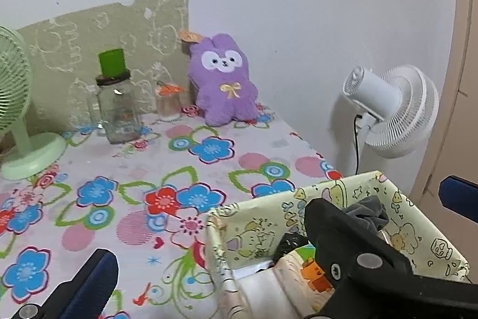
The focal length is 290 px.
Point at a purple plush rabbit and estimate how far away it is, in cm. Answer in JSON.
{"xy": [219, 67], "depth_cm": 58.1}
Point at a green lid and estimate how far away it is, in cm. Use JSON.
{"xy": [114, 59], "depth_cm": 47.7}
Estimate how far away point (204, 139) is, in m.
0.553
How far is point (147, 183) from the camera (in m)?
0.444
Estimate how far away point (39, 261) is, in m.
0.305
